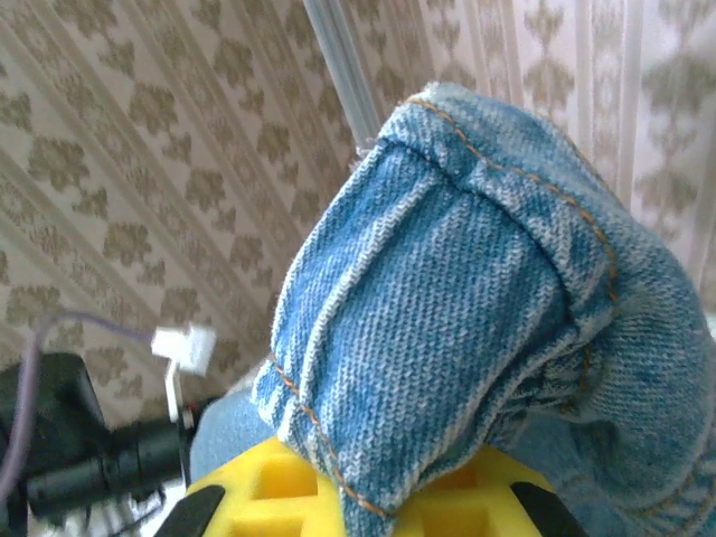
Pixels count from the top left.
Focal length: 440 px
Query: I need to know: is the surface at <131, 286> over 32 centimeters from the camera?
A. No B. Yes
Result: B
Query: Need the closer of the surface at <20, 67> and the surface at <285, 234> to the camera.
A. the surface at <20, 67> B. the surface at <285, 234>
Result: A
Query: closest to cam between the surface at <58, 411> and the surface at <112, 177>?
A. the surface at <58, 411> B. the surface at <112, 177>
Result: A
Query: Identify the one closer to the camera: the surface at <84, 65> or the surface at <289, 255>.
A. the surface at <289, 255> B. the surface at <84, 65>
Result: B
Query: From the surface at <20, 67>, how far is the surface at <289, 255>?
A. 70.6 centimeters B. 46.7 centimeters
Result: B
